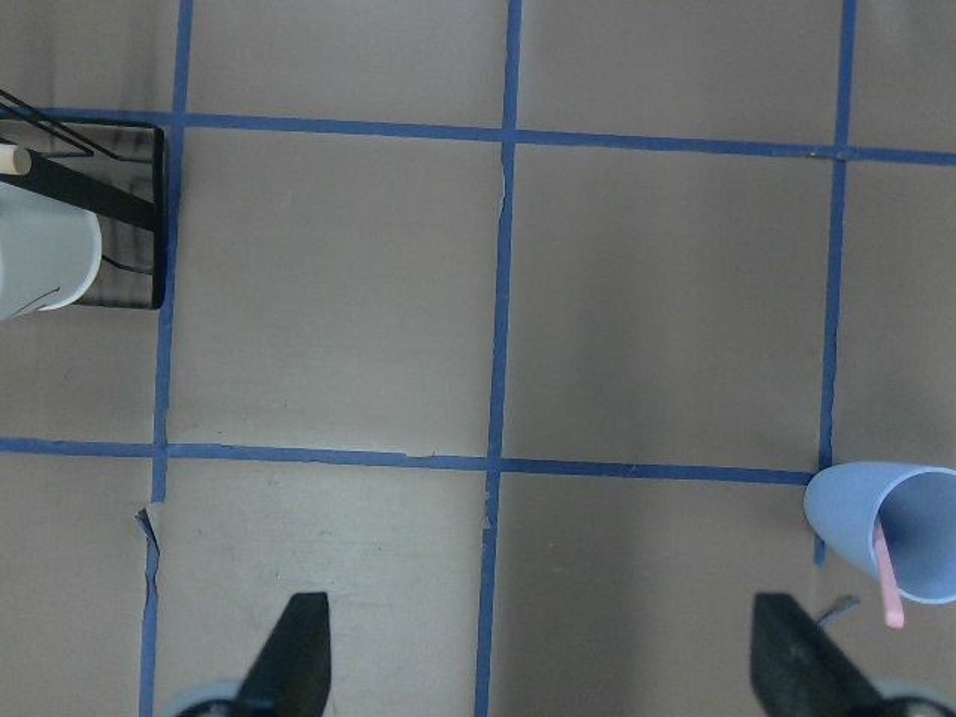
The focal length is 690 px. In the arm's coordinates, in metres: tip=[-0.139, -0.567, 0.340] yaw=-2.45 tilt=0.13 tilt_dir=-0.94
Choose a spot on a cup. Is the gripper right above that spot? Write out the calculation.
Cup: at (911, 496)
Where the gripper would land: (496, 449)
Gap right in the picture: about 0.277 m
Gap up in the picture: about -0.028 m
Picture right, in the arm's axes = (cos(yaw), sin(yaw)) = (cos(-2.45), sin(-2.45)) = (-0.770, -0.638)
Picture up, in the arm's axes = (-sin(yaw), cos(yaw)) = (0.638, -0.770)
Move = gap right * picture right + gap up * picture up = 0.277 * (-0.770, -0.638) + (-0.028) * (0.638, -0.770) = (-0.231, -0.155) m
New position = tip + move = (-0.139, -0.567) + (-0.231, -0.155) = (-0.370, -0.722) m
Distance to move = sqrt((-0.231)^2 + (-0.155)^2) = 0.278 m
Lined up (within 0.02 m)? 0.278 >= 0.02, so no
